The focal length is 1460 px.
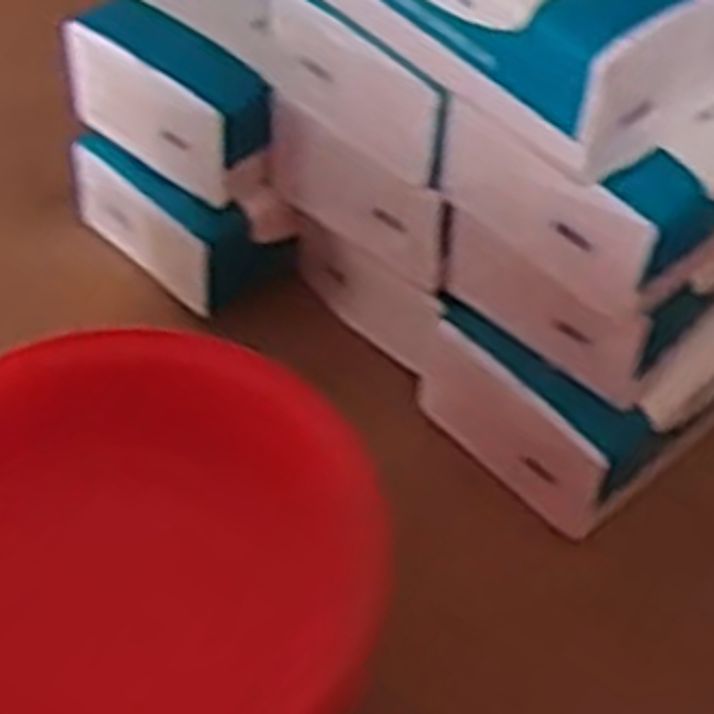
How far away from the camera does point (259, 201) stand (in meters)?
0.611

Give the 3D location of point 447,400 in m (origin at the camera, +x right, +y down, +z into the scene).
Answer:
(0.037, 0.017, 0.594)

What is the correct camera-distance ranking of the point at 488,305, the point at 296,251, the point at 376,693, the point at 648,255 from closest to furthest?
the point at 648,255 → the point at 376,693 → the point at 488,305 → the point at 296,251

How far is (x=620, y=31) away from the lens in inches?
16.49

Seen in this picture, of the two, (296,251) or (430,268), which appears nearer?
(430,268)

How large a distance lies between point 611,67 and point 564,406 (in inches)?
6.56

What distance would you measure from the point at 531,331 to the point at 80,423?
0.565 feet

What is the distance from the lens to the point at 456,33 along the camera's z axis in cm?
45.9

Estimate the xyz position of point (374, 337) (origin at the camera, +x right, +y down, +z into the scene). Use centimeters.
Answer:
(0.7, -0.9, 62.8)

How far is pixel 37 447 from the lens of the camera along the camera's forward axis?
51.6cm

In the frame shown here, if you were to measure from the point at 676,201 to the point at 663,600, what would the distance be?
0.589 ft

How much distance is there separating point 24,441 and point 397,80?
0.183 metres

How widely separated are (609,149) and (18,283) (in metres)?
0.366

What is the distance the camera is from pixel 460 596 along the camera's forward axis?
54.1 cm

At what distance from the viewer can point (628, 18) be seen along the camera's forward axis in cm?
42.2

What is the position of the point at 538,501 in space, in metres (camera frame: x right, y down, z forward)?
(0.071, 0.056, 0.578)

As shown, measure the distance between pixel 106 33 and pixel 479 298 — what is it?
0.199 meters

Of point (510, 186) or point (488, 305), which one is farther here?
point (488, 305)

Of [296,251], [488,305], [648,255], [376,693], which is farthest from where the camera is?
[296,251]

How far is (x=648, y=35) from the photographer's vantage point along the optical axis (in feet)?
1.377

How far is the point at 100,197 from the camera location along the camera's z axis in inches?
25.50

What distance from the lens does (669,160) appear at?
1.526 ft

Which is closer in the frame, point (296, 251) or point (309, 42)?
point (309, 42)
